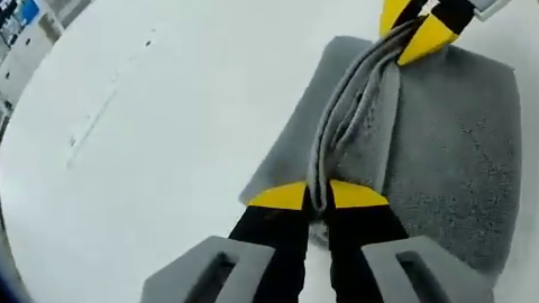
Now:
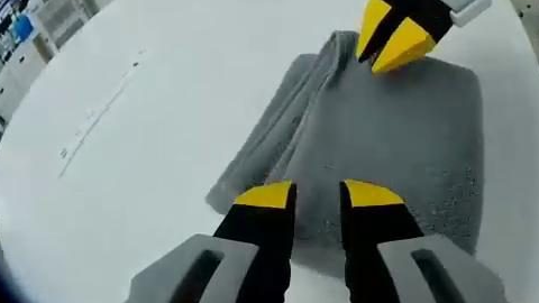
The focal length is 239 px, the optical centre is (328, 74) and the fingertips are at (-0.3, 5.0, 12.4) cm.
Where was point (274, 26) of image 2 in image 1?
[299, 5]
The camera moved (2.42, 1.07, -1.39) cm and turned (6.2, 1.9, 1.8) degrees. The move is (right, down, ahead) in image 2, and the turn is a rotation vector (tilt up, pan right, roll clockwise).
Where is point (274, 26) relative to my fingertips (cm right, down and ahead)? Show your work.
Same point in image 1: (299, 5)
Lens distortion: small
With the camera's turn undone = (299, 5) rotated by (-6.2, -1.9, -1.8) degrees = (290, 33)
Shift in x = 290 - 274 = 16 px
Pixels from centre = 290 - 328 = -38 px
Depth = (focal length · move right - pixels from centre · move ahead) / shift = (239 · 2.42 - (-38) · (-1.39)) / 16 = (578.38 - 52.82) / 16 = 525.56 / 16 = 32.8 cm
Right of the camera ≈ -7.7 cm
Down from the camera ≈ -6.9 cm
Offset = (right, down, depth) - fingertips = (-7.7, -6.9, 32.8) - (-0.3, 5.0, 12.4) = (-7.4, -11.9, 20.4) cm
Would the fingertips close on that exact spot? no
